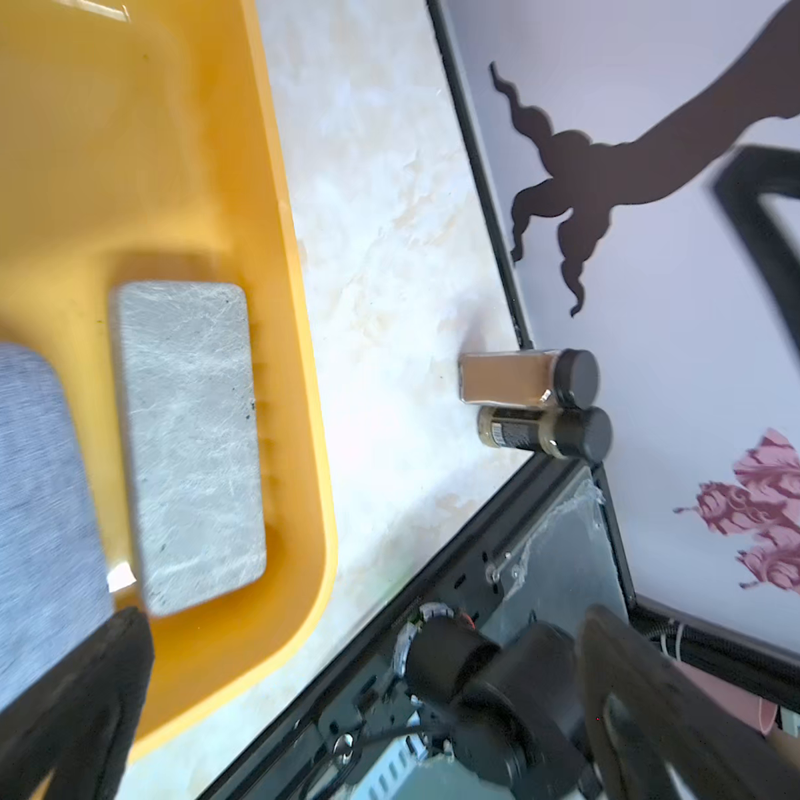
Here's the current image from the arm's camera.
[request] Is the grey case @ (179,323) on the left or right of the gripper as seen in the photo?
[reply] left
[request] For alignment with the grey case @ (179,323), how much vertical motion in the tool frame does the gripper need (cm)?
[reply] 0.9 up
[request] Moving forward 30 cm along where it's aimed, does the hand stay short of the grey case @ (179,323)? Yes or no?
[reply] no
